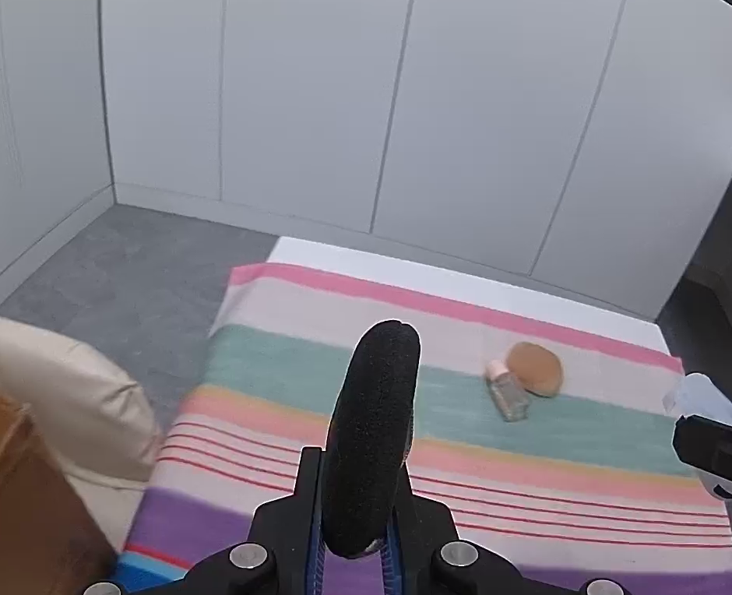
The estimated depth of the spot at pixel x=456, y=499 from the camera is 35.5 centimetres.
Checking the spot at pixel x=461, y=588 against the spot at pixel x=467, y=191, the one with less depth is the spot at pixel x=461, y=588.
Looking through the camera, the spot at pixel x=126, y=321 is about 107.0 centimetres away.
